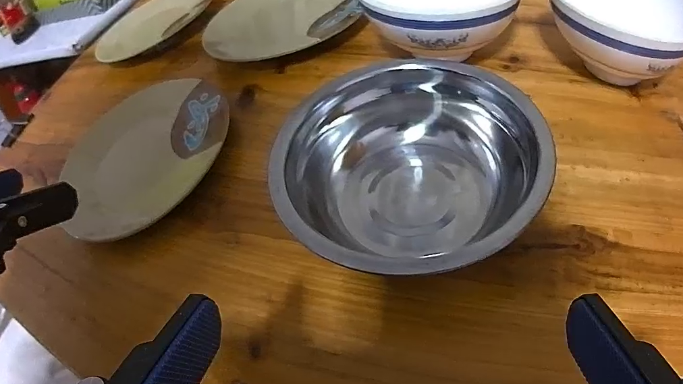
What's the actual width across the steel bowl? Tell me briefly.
My estimate is 126 millimeters.
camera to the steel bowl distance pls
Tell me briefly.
219 millimeters or so.
